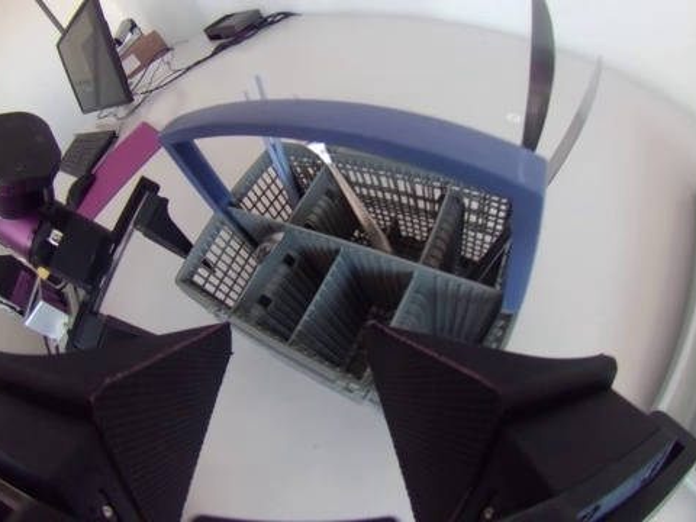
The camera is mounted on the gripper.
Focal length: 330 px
How much distance separates the camera from point x=351, y=474? A rough figure will do. Say it as you would aloud.
nine inches

Please tell me the depth of point x=524, y=286 as seen from the camera. A rough figure will do. Say it as you would aloud.
six inches

How far from the camera would you say point x=218, y=425 is? A rough figure will do. Say it as you would aloud.
eleven inches

Say which is nearer to the lens: point x=137, y=296 or point x=337, y=96.
point x=137, y=296

Determine whether point x=390, y=19 is positioned at a distance of less than 10 inches from the camera. Return a boolean.
false

Find the distance between point x=73, y=5 and the camera. A rough figure will do. Say it as you would aloud.
forty-eight inches

How far is point x=390, y=19 from point x=73, y=5? A rough figure will do. Say it as you would aloud.
one hundred two inches

